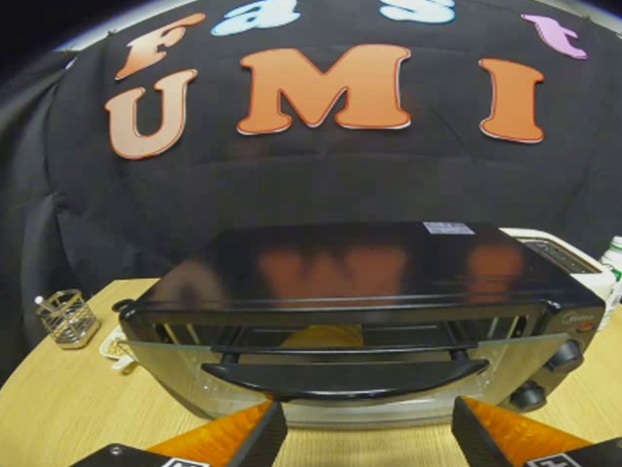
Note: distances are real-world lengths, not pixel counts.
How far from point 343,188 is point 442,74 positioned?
1.488 ft

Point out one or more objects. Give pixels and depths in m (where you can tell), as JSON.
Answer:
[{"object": "food", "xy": [320, 334]}, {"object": "white appliance", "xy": [562, 255], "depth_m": 0.350}, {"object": "bottle", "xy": [616, 268]}, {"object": "dark curved handle", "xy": [346, 379]}, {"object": "wire basket", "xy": [67, 319]}, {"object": "black toaster oven", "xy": [361, 268], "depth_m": 0.244}]

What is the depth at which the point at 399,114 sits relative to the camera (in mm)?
771

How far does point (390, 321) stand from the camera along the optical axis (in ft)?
0.586

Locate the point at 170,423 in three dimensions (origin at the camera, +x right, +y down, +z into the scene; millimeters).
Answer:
(-178, 236, 289)

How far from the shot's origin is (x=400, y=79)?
74.1 centimetres

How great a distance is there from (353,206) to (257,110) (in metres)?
0.414

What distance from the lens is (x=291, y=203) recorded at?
35.53 inches

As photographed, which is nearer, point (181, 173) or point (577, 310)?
point (577, 310)

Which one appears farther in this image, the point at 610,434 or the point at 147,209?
the point at 147,209

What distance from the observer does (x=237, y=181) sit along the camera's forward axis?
3.004 feet

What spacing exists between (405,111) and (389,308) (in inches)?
29.31

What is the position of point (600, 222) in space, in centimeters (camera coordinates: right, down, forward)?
(83.4, -9.5, 67.7)

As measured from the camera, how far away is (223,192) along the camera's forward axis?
934 mm

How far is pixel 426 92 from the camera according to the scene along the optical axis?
0.737 m

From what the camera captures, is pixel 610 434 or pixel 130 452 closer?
pixel 130 452

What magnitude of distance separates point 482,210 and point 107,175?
4.060 ft

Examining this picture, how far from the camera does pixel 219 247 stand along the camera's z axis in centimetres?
33.8
